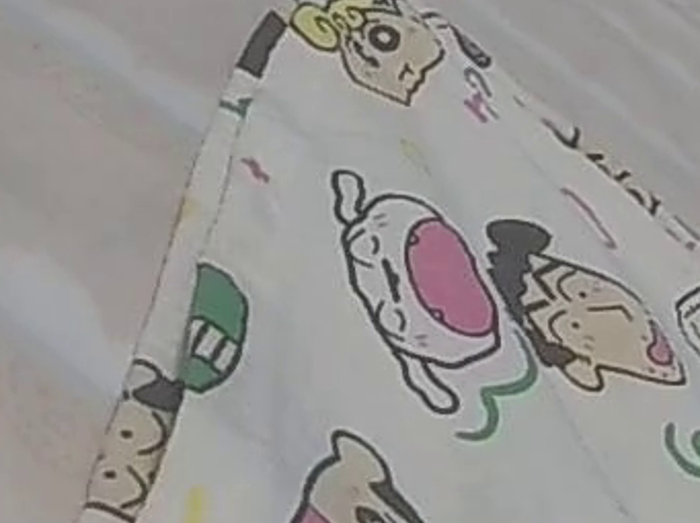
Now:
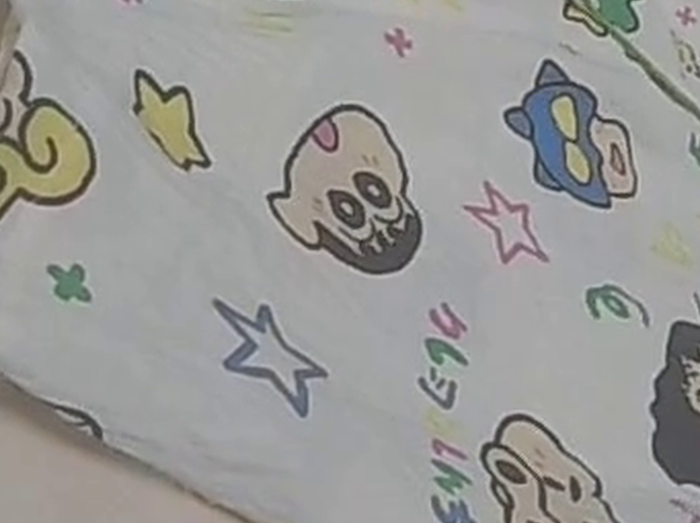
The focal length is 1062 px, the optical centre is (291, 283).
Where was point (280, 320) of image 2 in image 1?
out of view
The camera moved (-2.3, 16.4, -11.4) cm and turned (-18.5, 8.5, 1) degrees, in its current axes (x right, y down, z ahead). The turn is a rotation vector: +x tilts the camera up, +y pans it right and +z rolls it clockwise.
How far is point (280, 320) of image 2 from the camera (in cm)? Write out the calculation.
Same point in image 1: out of view, so can't triangulate
Depth by eye ≈ 20.1 cm
